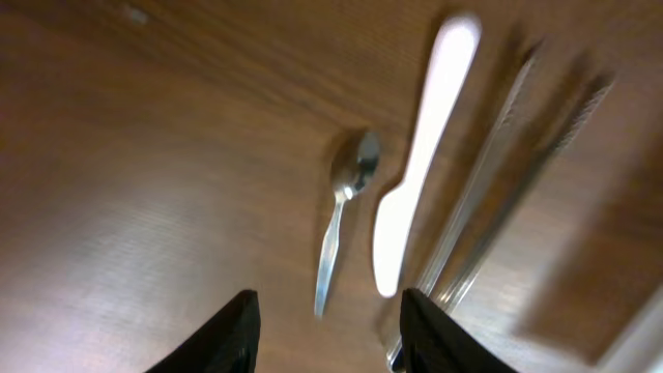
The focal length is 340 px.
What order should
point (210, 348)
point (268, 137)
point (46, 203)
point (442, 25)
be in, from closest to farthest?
point (210, 348) < point (442, 25) < point (268, 137) < point (46, 203)

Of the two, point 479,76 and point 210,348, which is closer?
point 210,348

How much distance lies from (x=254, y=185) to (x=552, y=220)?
0.191m

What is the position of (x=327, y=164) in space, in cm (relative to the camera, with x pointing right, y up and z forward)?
(-0.3, 1.4, 20.6)

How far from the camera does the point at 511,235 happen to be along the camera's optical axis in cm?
21.7

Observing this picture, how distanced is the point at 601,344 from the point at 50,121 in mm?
402

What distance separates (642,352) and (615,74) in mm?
203

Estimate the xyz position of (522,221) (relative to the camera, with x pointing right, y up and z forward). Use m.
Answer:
(0.121, -0.022, 0.214)

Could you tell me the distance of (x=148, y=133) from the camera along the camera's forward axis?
0.671 ft

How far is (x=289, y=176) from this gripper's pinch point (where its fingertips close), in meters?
0.124

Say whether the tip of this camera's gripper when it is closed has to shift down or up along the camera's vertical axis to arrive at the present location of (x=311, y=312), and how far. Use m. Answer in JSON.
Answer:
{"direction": "down", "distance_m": 0.056}

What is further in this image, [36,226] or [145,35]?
[36,226]

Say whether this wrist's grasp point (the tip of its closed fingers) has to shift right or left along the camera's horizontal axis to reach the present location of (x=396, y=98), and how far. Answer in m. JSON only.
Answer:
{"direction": "right", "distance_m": 0.037}

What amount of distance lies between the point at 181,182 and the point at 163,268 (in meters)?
0.068

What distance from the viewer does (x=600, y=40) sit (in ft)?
0.588

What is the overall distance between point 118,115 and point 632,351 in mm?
386

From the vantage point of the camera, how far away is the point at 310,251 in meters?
0.226

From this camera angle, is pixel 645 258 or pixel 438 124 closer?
pixel 438 124

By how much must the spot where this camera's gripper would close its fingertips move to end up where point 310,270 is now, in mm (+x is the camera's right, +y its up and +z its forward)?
(-14, -24, 136)

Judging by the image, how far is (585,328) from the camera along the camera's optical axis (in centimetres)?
23.8

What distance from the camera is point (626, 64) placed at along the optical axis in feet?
0.598

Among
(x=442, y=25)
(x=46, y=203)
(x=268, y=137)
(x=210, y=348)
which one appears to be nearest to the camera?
(x=210, y=348)

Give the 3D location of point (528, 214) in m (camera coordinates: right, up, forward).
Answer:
(0.125, -0.018, 0.212)

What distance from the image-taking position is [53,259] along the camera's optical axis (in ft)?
0.776

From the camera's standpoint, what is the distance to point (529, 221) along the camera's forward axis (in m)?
0.214

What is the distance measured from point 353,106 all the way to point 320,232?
0.274 ft

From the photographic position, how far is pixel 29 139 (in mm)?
209
